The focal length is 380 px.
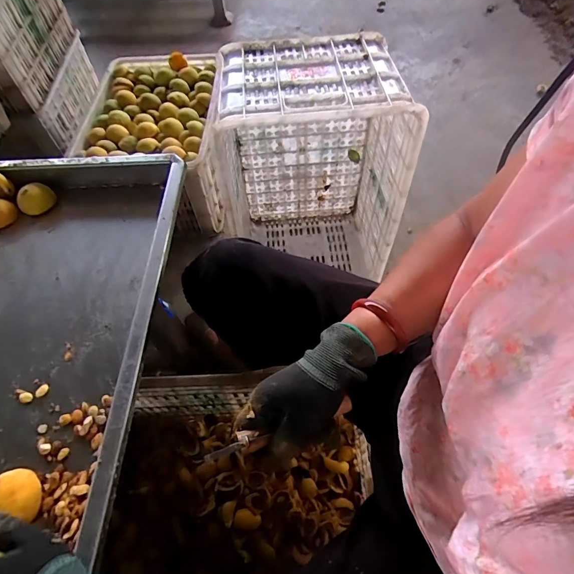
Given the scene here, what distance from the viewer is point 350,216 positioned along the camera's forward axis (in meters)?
1.115

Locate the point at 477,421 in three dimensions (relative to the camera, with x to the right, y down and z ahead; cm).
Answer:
(14.7, 10.4, 29.3)

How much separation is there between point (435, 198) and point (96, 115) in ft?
3.320

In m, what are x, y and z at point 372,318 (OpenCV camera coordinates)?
(0.081, 0.030, 0.360)

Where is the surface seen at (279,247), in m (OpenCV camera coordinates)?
(-0.021, -0.114, 1.099)

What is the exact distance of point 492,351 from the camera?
10.66 inches

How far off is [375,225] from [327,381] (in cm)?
64.8

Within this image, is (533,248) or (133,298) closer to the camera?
(533,248)

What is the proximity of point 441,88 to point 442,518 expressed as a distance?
61.72 inches

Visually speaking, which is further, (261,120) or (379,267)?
(379,267)

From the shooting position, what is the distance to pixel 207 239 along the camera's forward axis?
1091mm

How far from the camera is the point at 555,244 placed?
22.7cm

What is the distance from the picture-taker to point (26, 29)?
3.482ft

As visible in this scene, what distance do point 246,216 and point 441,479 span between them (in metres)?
0.868

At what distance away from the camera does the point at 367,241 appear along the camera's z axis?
3.355 ft

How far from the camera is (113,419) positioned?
421 mm

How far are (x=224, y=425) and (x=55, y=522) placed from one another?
0.365 meters

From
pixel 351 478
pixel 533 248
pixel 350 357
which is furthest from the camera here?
pixel 351 478

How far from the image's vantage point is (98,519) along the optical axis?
36.7 centimetres

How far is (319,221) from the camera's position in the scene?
1.114 metres

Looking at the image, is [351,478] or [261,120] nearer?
[261,120]

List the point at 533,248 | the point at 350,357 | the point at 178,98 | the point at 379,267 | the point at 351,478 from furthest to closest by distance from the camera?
the point at 178,98
the point at 379,267
the point at 351,478
the point at 350,357
the point at 533,248

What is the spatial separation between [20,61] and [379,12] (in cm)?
152.5
